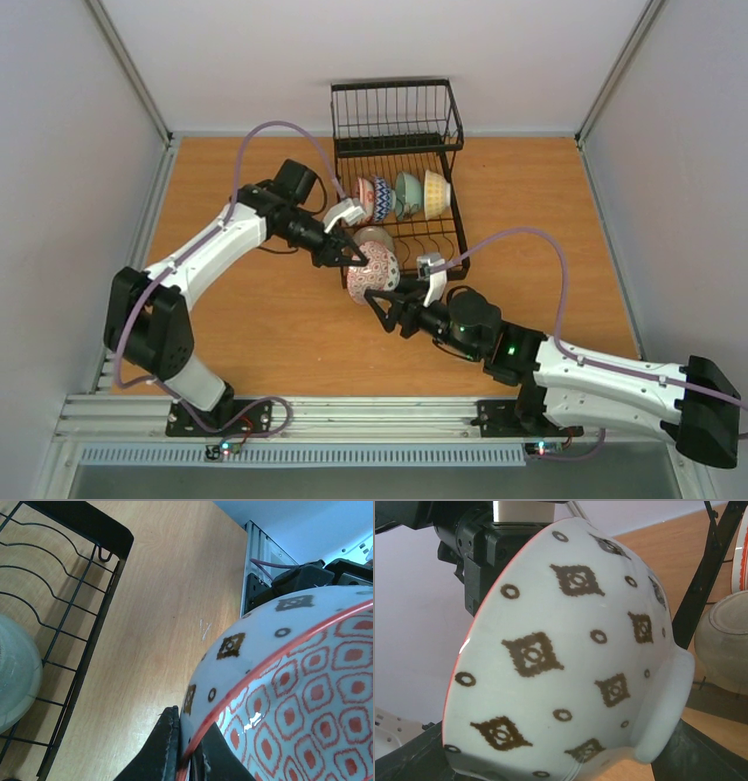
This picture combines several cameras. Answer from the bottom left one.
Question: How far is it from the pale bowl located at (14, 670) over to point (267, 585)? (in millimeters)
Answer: 536

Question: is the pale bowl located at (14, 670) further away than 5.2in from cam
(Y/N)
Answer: Y

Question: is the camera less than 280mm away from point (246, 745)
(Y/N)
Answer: Y

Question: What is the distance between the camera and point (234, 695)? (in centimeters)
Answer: 6.3

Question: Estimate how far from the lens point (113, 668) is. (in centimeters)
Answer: 28.5

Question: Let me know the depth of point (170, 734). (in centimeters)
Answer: 6.7

